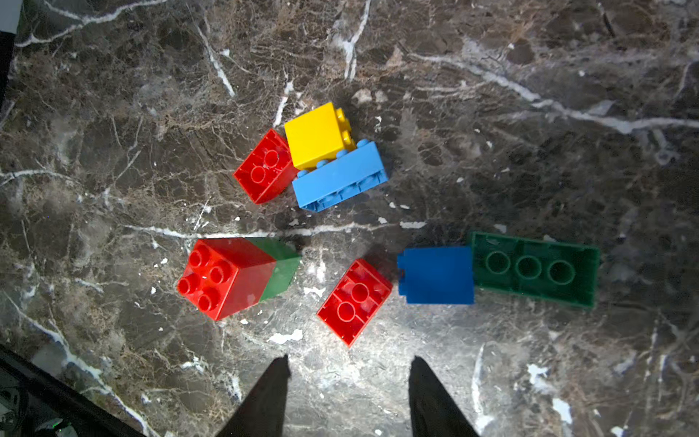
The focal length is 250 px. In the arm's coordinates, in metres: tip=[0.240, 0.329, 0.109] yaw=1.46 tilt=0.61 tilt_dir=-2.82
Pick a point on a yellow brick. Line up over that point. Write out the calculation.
Yellow brick: pixel (319, 131)
Where the gripper would land: (378, 313)
Gap right in the image ≈ -0.038 m
Gap up in the image ≈ 0.116 m
Image right, in the arm's axes = (cos(yaw), sin(yaw)) = (cos(1.46), sin(1.46)) = (0.111, 0.994)
Image up, in the arm's axes = (-sin(yaw), cos(yaw)) = (-0.994, 0.111)
Move = gap right * image right + gap up * image up = -0.038 * (0.111, 0.994) + 0.116 * (-0.994, 0.111) = (-0.120, -0.025) m
Target = tip + move = (0.240, 0.329) + (-0.120, -0.025) = (0.120, 0.304) m
Distance to move = sqrt((-0.120)^2 + (-0.025)^2) = 0.123 m
Lined up before the move (within 0.02 m)? 0.123 >= 0.02, so no
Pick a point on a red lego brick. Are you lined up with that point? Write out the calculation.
Red lego brick: pixel (362, 290)
Where the gripper would land: (378, 313)
Gap right in the image ≈ -0.012 m
Gap up in the image ≈ 0.014 m
Image right, in the arm's axes = (cos(yaw), sin(yaw)) = (cos(1.46), sin(1.46)) = (0.111, 0.994)
Image up, in the arm's axes = (-sin(yaw), cos(yaw)) = (-0.994, 0.111)
Move = gap right * image right + gap up * image up = -0.012 * (0.111, 0.994) + 0.014 * (-0.994, 0.111) = (-0.015, -0.010) m
Target = tip + move = (0.240, 0.329) + (-0.015, -0.010) = (0.225, 0.319) m
Distance to move = sqrt((-0.015)^2 + (-0.010)^2) = 0.018 m
Lined up (within 0.02 m)? 0.018 < 0.02, so yes
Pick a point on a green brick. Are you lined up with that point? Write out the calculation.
Green brick: pixel (547, 270)
Where the gripper would land: (378, 313)
Gap right in the image ≈ 0.098 m
Gap up in the image ≈ 0.030 m
Image right, in the arm's axes = (cos(yaw), sin(yaw)) = (cos(1.46), sin(1.46)) = (0.111, 0.994)
Image up, in the arm's axes = (-sin(yaw), cos(yaw)) = (-0.994, 0.111)
Move = gap right * image right + gap up * image up = 0.098 * (0.111, 0.994) + 0.030 * (-0.994, 0.111) = (-0.019, 0.101) m
Target = tip + move = (0.240, 0.329) + (-0.019, 0.101) = (0.221, 0.430) m
Distance to move = sqrt((-0.019)^2 + 0.101^2) = 0.103 m
Lined up (within 0.02 m)? 0.103 >= 0.02, so no
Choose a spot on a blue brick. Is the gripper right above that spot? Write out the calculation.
Blue brick: pixel (346, 176)
Where the gripper would land: (378, 313)
Gap right in the image ≈ -0.019 m
Gap up in the image ≈ 0.085 m
Image right, in the arm's axes = (cos(yaw), sin(yaw)) = (cos(1.46), sin(1.46)) = (0.111, 0.994)
Image up, in the arm's axes = (-sin(yaw), cos(yaw)) = (-0.994, 0.111)
Move = gap right * image right + gap up * image up = -0.019 * (0.111, 0.994) + 0.085 * (-0.994, 0.111) = (-0.087, -0.009) m
Target = tip + move = (0.240, 0.329) + (-0.087, -0.009) = (0.153, 0.320) m
Distance to move = sqrt((-0.087)^2 + (-0.009)^2) = 0.087 m
Lined up (within 0.02 m)? 0.087 >= 0.02, so no
